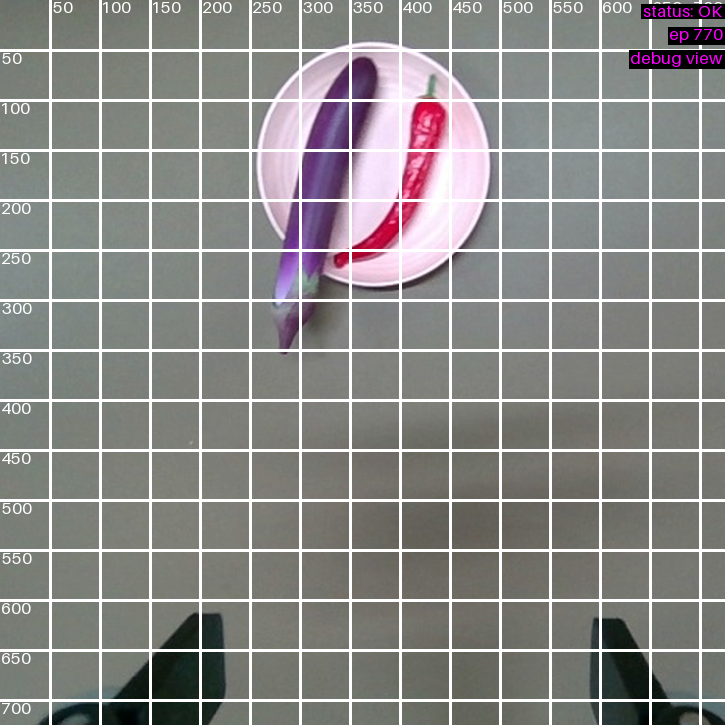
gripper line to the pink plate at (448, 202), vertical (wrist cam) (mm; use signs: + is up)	195
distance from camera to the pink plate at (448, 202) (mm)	544
